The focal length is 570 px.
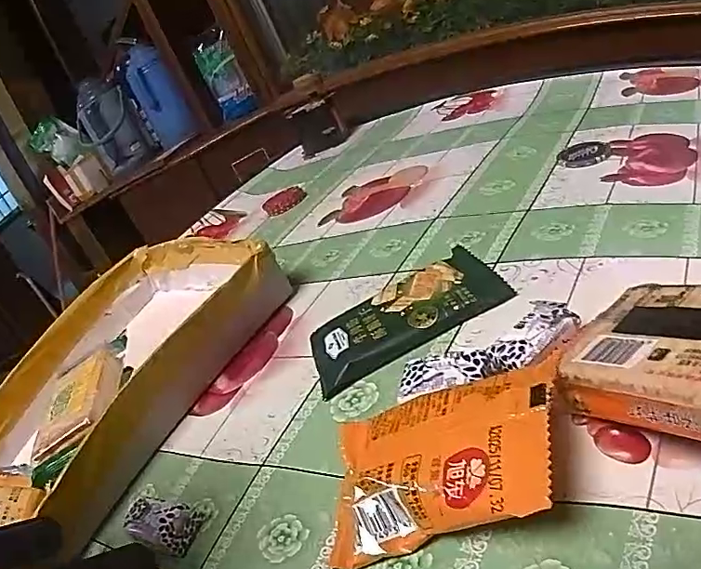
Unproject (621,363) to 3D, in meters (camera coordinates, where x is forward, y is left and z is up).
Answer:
(0.153, -0.079, -0.021)

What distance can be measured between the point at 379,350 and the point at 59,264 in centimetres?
235.2

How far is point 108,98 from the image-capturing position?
1.662 meters

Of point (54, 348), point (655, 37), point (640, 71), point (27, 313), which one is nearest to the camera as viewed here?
point (54, 348)

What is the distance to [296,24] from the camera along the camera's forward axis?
1.464m

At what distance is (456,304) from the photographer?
25.5 centimetres

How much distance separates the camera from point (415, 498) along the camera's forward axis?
15.9 cm

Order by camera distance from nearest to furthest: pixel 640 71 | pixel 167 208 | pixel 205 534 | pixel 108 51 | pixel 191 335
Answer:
1. pixel 205 534
2. pixel 191 335
3. pixel 640 71
4. pixel 167 208
5. pixel 108 51

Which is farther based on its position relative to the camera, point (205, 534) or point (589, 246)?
point (589, 246)

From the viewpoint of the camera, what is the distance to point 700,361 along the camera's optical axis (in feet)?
0.424

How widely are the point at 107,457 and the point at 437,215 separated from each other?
0.795 ft

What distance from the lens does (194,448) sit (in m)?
0.272

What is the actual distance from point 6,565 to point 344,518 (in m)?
0.158

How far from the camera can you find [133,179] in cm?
169.5

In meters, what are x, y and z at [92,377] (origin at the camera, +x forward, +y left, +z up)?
(0.312, 0.153, -0.044)

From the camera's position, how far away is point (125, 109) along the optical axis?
169.4 centimetres

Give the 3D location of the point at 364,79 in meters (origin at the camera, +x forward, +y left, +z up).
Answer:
(1.365, -0.015, 0.513)

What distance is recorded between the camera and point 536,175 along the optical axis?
0.367m

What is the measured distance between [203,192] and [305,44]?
19.52 inches

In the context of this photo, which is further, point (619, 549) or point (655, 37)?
point (655, 37)

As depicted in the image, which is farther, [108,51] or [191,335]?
[108,51]

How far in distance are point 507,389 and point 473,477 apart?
32 millimetres

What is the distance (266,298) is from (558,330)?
0.189 metres
